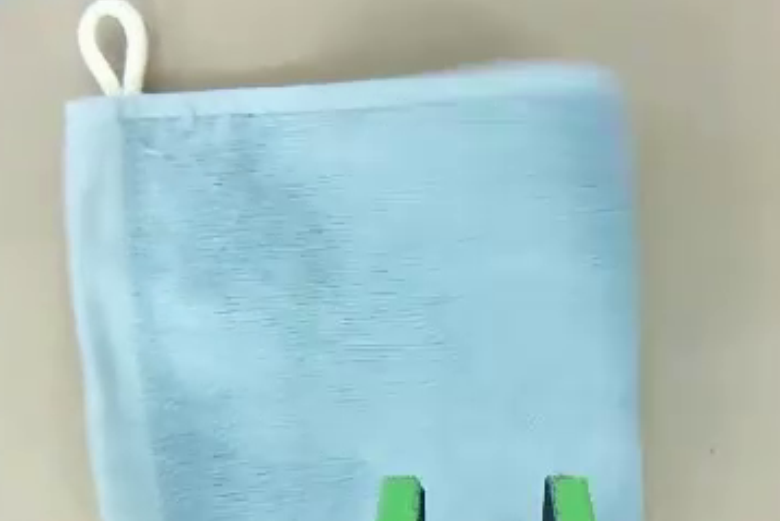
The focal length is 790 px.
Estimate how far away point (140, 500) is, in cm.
22.8
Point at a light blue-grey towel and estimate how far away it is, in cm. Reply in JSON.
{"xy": [343, 286], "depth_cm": 22.7}
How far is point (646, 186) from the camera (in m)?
0.244
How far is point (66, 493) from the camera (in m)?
0.257
